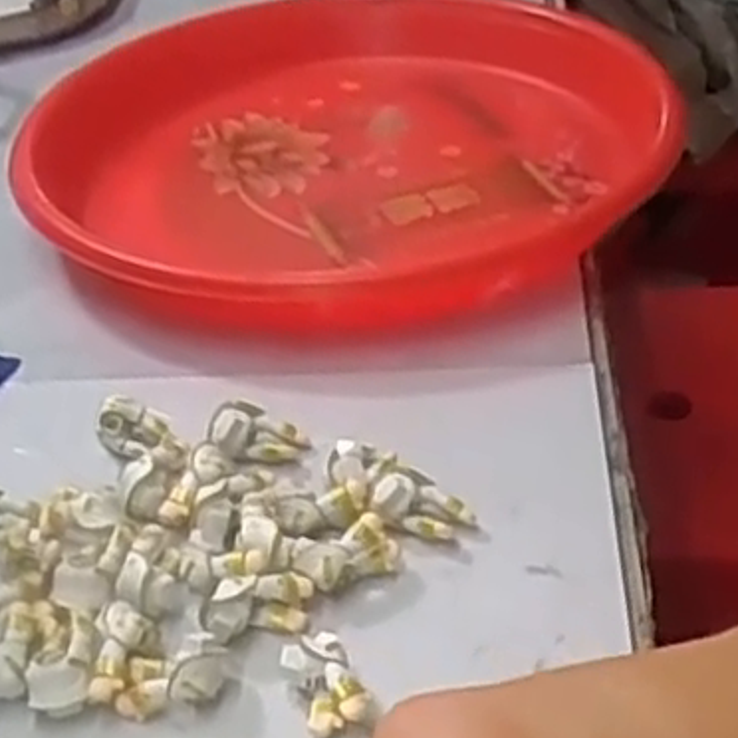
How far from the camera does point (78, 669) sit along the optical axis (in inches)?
13.59

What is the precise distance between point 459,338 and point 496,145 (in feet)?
0.468

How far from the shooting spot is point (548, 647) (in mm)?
358

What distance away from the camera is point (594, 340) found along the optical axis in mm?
491

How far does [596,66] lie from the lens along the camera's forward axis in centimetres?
63.2

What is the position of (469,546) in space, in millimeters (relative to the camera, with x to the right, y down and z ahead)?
(32, 57, 393)

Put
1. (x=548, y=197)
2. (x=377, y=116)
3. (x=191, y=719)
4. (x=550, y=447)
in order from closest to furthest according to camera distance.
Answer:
(x=191, y=719) < (x=550, y=447) < (x=548, y=197) < (x=377, y=116)

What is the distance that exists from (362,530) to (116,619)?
7.7cm

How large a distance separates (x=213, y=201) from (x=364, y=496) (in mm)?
233

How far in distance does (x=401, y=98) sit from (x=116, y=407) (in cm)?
28.8

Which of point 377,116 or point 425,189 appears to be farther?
point 377,116

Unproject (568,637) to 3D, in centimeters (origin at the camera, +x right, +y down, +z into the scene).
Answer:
(5.9, 7.9, 36.0)

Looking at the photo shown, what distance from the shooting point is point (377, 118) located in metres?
0.645

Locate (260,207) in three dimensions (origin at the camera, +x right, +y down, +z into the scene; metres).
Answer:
(-0.049, -0.073, 0.582)

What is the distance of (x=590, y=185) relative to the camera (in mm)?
577

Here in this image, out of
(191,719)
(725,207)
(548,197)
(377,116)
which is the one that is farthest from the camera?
(725,207)

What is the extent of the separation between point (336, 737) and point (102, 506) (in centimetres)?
11.8

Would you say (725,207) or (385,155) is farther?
(725,207)

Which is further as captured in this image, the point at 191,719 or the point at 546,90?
the point at 546,90

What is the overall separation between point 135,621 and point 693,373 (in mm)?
584

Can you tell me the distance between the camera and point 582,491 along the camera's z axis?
417 mm

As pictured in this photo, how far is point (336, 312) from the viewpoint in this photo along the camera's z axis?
49.4 cm

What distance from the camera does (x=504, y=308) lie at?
0.500 m
